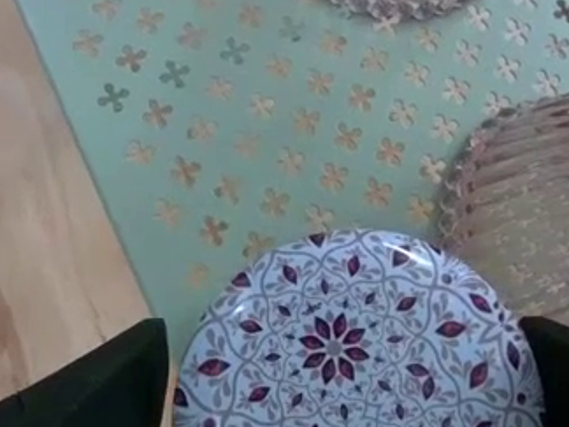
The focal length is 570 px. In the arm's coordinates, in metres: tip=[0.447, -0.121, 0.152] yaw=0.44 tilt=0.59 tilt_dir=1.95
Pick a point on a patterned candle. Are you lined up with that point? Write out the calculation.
Patterned candle: at (348, 405)
Where the gripper would land: (357, 349)
Gap right in the image ≈ -0.004 m
Gap up in the image ≈ -0.010 m
Image right, in the arm's axes = (cos(yaw), sin(yaw)) = (cos(0.44), sin(0.44)) = (0.905, 0.426)
Image up, in the arm's axes = (-sin(yaw), cos(yaw)) = (-0.426, 0.905)
Move = gap right × image right + gap up × image up = -0.004 × (0.905, 0.426) + (-0.010) × (-0.426, 0.905) = (0.001, -0.011) m
New position = tip + move = (0.447, -0.121) + (0.001, -0.011) = (0.448, -0.132) m
Length of the move = √(0.001² + (-0.011)²) = 0.011 m
Lined up (within 0.02 m)? 0.011 < 0.02, so yes
